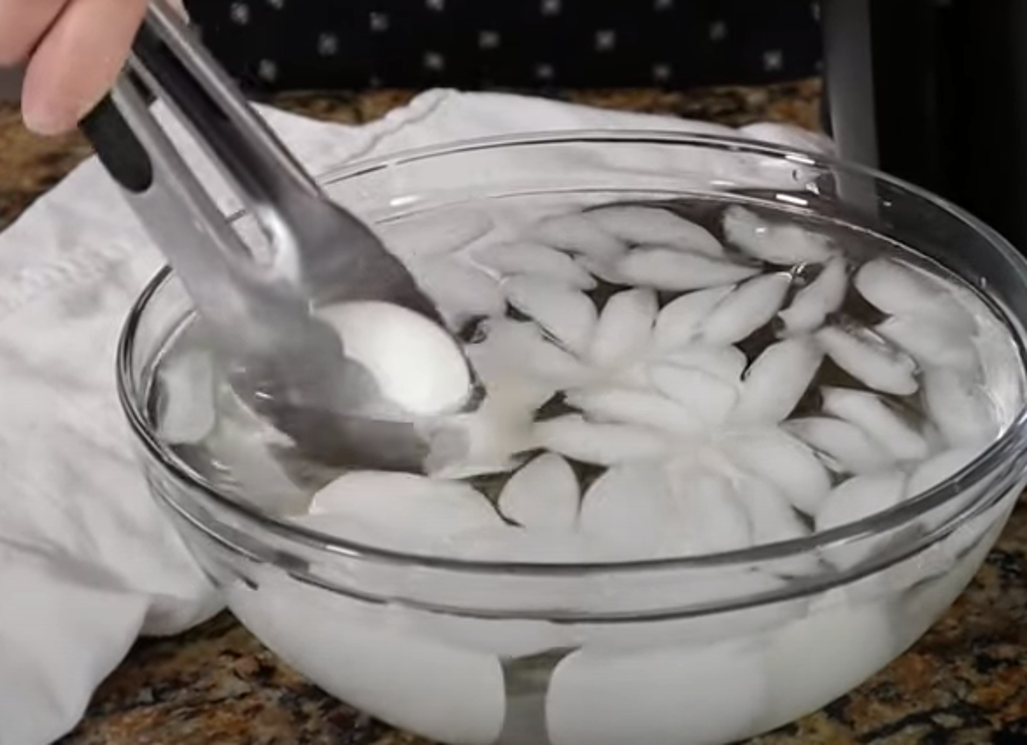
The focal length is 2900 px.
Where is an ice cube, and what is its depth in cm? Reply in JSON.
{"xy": [677, 270], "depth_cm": 92.8}
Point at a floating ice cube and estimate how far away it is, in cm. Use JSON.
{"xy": [402, 509], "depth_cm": 79.9}
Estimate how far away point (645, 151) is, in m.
0.967
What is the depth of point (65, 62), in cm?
74.9
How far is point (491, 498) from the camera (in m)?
0.810
